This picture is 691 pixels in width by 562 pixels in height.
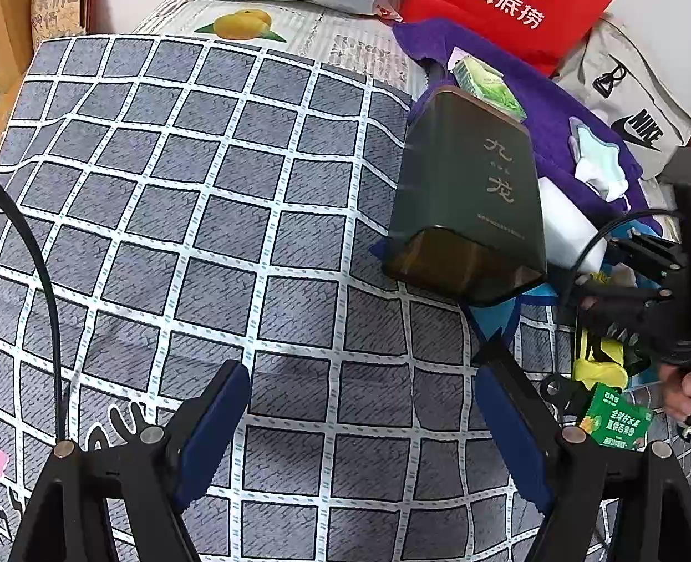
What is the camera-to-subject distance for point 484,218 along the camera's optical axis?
5.97 inches

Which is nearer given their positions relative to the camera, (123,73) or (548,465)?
(548,465)

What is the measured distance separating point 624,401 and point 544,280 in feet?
0.513

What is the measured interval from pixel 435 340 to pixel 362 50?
0.278 metres

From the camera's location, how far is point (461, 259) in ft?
0.532

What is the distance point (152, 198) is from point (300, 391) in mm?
133

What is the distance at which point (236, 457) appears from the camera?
0.450 ft

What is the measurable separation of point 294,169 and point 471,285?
0.125 meters

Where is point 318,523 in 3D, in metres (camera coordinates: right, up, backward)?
(-0.015, -0.118, -0.135)

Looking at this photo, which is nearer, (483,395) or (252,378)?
(483,395)

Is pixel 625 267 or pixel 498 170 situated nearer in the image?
pixel 498 170

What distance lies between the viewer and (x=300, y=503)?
137 millimetres

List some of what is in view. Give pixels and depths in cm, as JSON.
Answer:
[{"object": "dark green box", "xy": [471, 200], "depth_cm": 15.3}, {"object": "bed", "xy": [213, 233], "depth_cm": 17.2}]

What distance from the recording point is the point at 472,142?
0.558ft

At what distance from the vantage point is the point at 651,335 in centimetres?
13.6

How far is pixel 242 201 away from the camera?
0.183m

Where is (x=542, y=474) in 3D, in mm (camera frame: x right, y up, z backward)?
(44, -44, -59)

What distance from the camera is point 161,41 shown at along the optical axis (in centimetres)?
18.1
